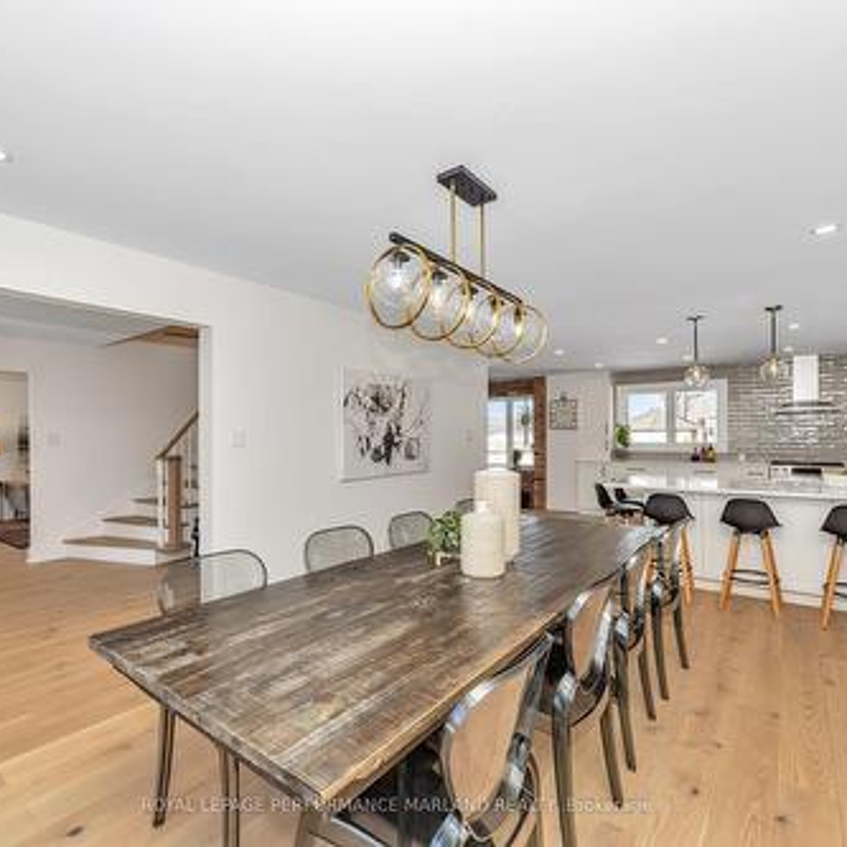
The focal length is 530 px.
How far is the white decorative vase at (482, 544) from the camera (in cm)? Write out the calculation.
Edge pixels: (482, 501), (482, 578)
True size: about 31.4 cm
Size in the image = 578 - 501 = 77 px
Distance = focal length * true size / size in the image = 530 * 31.4 / 77 = 216.1 cm
